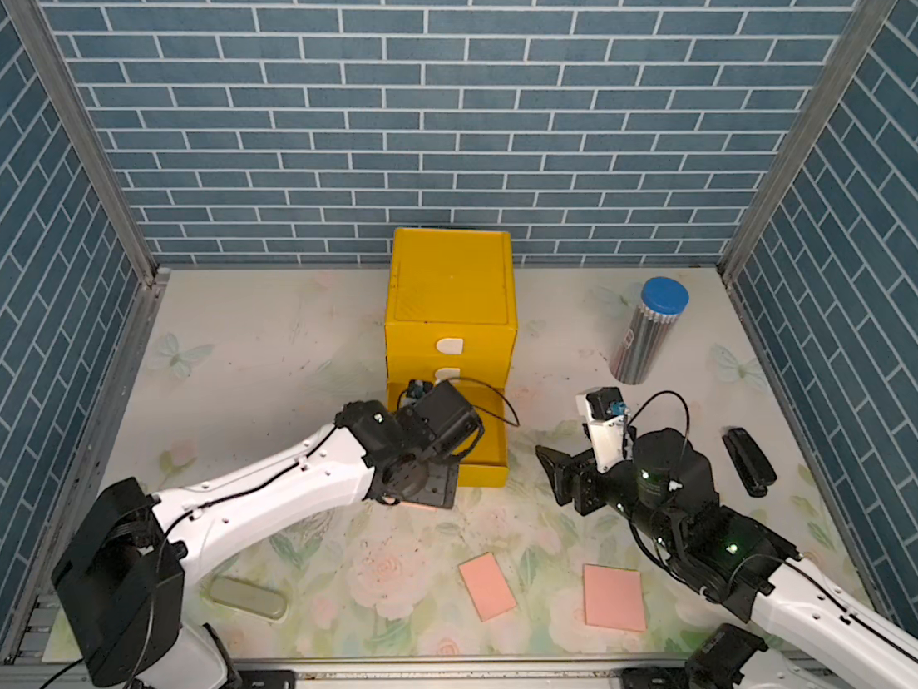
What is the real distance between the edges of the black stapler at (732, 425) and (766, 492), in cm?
10.9
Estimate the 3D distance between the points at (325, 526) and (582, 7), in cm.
84.0
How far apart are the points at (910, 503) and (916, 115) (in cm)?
51.9
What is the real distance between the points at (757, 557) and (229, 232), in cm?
101.7
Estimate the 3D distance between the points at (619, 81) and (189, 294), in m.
0.867
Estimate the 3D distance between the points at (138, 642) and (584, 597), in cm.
60.1
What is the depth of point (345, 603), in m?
0.832
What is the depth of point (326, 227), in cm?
119.9
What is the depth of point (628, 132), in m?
1.039
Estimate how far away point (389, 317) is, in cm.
87.0
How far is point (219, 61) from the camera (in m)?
0.940
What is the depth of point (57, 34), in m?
0.907
